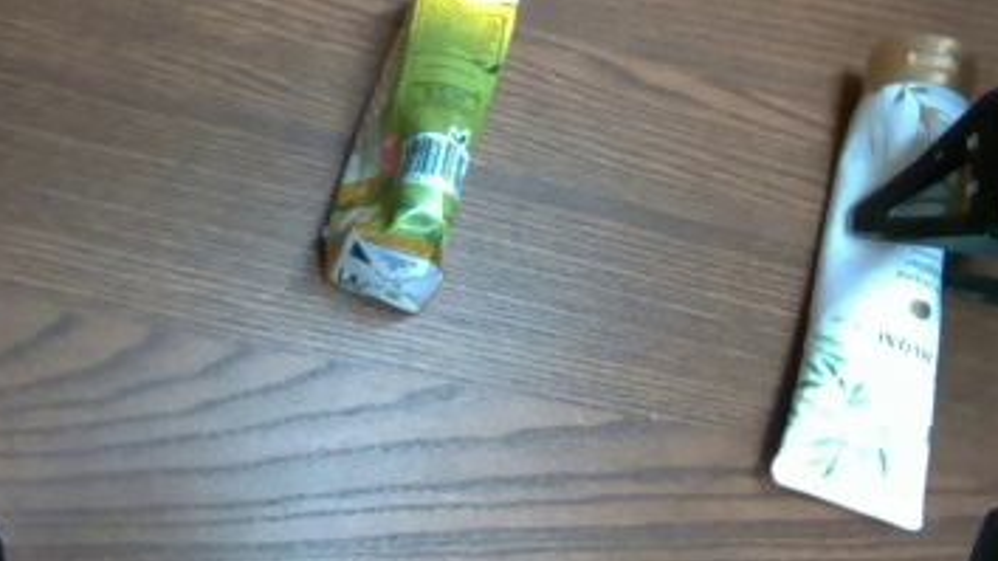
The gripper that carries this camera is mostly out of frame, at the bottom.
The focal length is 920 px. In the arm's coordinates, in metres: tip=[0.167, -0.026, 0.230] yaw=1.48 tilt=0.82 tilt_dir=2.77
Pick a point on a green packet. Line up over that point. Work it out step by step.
Green packet: pixel (387, 235)
Where the gripper would land: (259, 545)
Offset right in the picture ≈ 0.031 m
Offset up in the picture ≈ 0.100 m
Picture right, in the arm's axes = (cos(yaw), sin(yaw)) = (cos(1.48), sin(1.48)) = (0.091, 0.996)
Picture up, in the arm's axes = (-sin(yaw), cos(yaw)) = (-0.996, 0.091)
Move = offset right · picture right + offset up · picture up = 0.031 · (0.091, 0.996) + 0.100 · (-0.996, 0.091) = (-0.097, 0.040) m
Goal = tip + move = (0.167, -0.026) + (-0.097, 0.040) = (0.070, 0.014) m
Distance to move = √((-0.097)² + 0.040²) = 0.105 m
Lined up before the move (within 0.02 m)? 0.105 ≥ 0.02, so no
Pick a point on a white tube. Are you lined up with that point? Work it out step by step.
White tube: pixel (849, 460)
Where the gripper would land: (259, 545)
Offset right in the picture ≈ 0.231 m
Offset up in the picture ≈ 0.034 m
Picture right, in the arm's axes = (cos(yaw), sin(yaw)) = (cos(1.48), sin(1.48)) = (0.091, 0.996)
Picture up, in the arm's axes = (-sin(yaw), cos(yaw)) = (-0.996, 0.091)
Move = offset right · picture right + offset up · picture up = 0.231 · (0.091, 0.996) + 0.034 · (-0.996, 0.091) = (-0.013, 0.233) m
Goal = tip + move = (0.167, -0.026) + (-0.013, 0.233) = (0.154, 0.207) m
Distance to move = √((-0.013)² + 0.233²) = 0.233 m
Lined up (within 0.02 m)? 0.233 ≥ 0.02, so no
